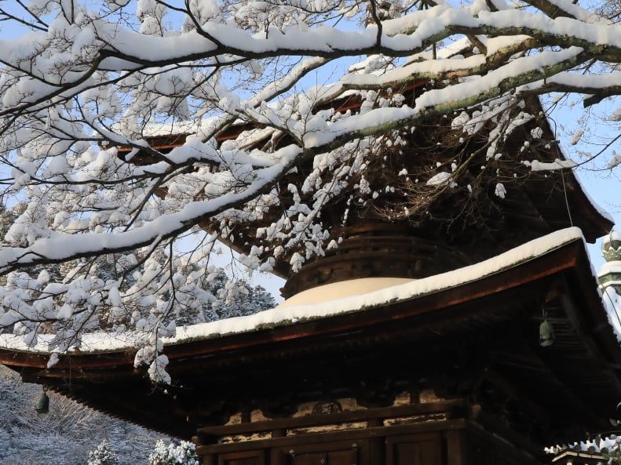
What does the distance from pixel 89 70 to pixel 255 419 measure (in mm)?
5136

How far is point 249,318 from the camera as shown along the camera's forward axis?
7.87 meters

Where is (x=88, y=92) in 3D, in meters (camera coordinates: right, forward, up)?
(-1.38, 5.45, 0.88)

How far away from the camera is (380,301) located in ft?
23.4

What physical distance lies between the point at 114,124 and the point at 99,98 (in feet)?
2.06

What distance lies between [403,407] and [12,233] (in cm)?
390

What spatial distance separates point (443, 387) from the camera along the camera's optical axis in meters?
7.81

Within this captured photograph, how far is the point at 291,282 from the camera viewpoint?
32.7 ft

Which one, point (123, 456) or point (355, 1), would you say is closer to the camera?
point (355, 1)

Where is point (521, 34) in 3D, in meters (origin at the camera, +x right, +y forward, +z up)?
(1.58, 6.10, 1.49)

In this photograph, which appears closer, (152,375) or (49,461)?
(152,375)

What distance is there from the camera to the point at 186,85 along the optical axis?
17.2 ft

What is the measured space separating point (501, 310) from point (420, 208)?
2.12 m

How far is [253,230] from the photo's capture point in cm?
1011

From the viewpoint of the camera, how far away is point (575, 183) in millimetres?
9498

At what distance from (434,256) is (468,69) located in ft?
10.4

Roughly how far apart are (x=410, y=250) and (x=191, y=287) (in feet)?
8.73

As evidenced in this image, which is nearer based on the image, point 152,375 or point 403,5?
point 152,375

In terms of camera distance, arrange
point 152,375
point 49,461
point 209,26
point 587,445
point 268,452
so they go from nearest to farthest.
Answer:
1. point 209,26
2. point 152,375
3. point 268,452
4. point 587,445
5. point 49,461

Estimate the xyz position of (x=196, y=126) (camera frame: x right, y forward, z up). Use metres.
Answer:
(-1.09, 8.30, 1.03)

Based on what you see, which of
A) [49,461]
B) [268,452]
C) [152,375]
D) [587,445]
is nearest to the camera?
[152,375]

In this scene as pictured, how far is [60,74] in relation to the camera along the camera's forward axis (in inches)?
184

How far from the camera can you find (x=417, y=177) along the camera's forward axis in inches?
358
